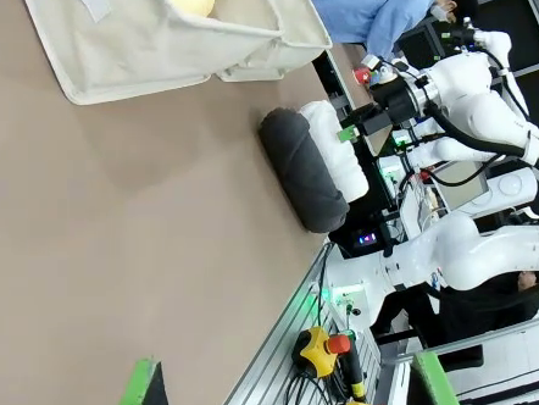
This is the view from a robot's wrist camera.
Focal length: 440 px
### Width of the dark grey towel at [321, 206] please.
74mm or so.

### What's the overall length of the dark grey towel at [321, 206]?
About 211mm, I think.

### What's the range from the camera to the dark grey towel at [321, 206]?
The depth is 693mm.

